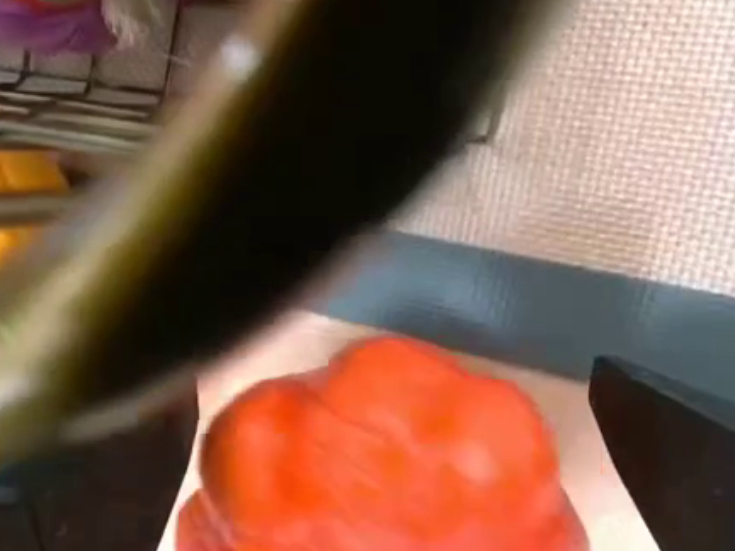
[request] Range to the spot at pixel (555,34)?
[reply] 12.5 cm
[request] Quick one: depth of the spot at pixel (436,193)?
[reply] 13.6 cm
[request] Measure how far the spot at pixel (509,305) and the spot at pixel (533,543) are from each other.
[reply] 5.5 cm
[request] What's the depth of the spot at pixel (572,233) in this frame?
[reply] 12.7 cm
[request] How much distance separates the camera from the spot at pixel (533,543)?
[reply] 9.5 cm
